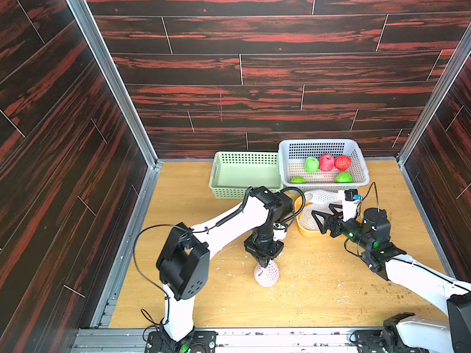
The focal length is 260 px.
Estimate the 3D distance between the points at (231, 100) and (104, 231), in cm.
66.0
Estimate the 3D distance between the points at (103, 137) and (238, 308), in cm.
72.9
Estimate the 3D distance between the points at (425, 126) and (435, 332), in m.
0.840
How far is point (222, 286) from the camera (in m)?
0.862
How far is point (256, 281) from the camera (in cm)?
80.0
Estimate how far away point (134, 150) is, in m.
1.129
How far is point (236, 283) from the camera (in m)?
0.867
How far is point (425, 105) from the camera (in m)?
1.034
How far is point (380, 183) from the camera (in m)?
1.132
